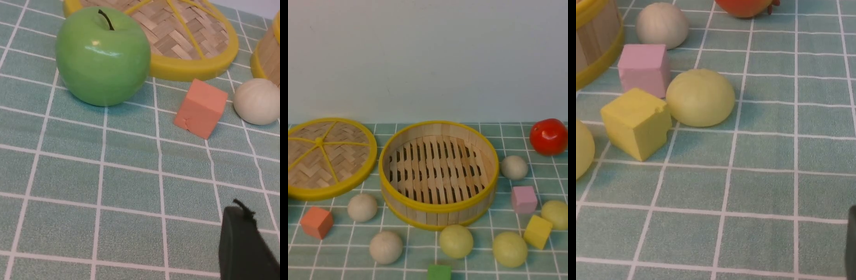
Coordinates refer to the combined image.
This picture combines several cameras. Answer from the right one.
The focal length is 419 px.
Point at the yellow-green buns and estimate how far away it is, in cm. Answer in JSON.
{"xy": [700, 97], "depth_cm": 31.7}
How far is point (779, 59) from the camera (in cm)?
41.0
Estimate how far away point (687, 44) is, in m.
0.432
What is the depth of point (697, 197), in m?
0.287
